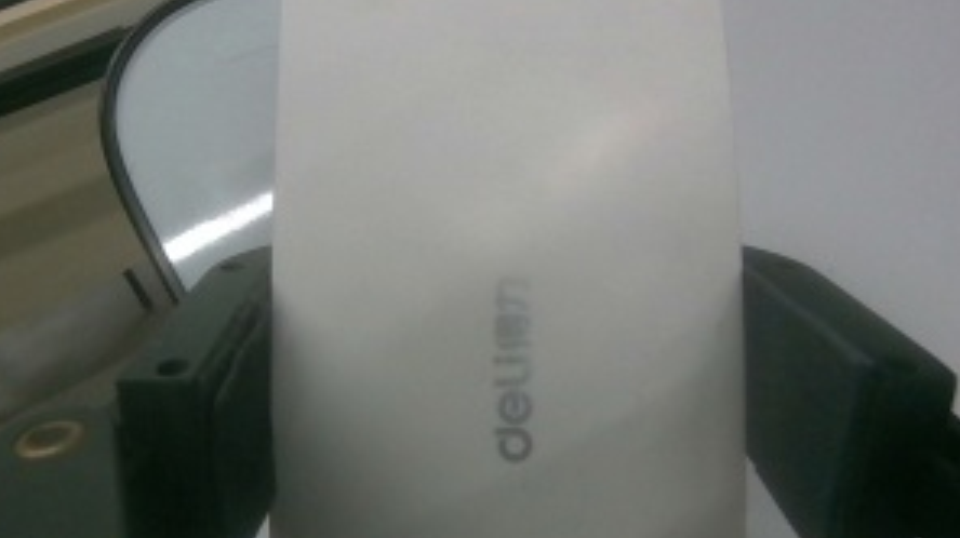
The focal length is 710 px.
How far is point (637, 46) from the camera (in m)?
0.094
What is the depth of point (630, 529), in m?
0.085
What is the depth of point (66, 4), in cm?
122.4
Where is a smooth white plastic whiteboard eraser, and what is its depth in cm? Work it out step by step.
Location: (507, 367)
Endpoints: (277, 269), (737, 269)
Apparent size = 737 - 277 = 460 px
Physical size ~ 5.9 cm
Depth = focal length * physical size / apparent size = 710 * 5.9 / 460 = 9.1 cm
